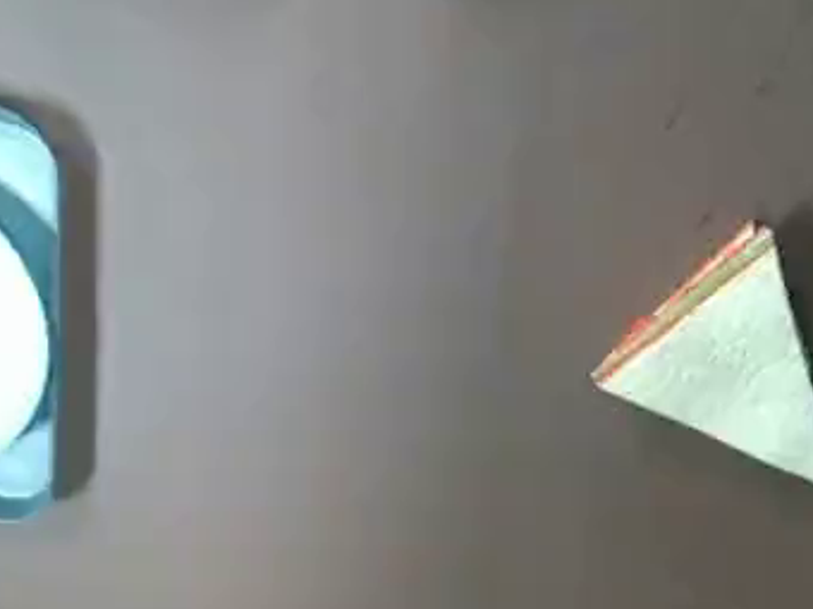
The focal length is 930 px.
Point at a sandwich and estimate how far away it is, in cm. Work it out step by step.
Position in the image: (728, 354)
Opposite edges: (709, 436), (782, 275)
Size in the image = √((782 − 709)² + (436 − 275)²) = 177 px
Actual size ≈ 9.4 cm
Distance = focal length × actual size ÷ size in the image = 930 × 9.4 ÷ 177 = 49.4 cm
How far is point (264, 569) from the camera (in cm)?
59.1
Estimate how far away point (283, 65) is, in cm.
49.0
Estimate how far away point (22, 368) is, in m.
0.533
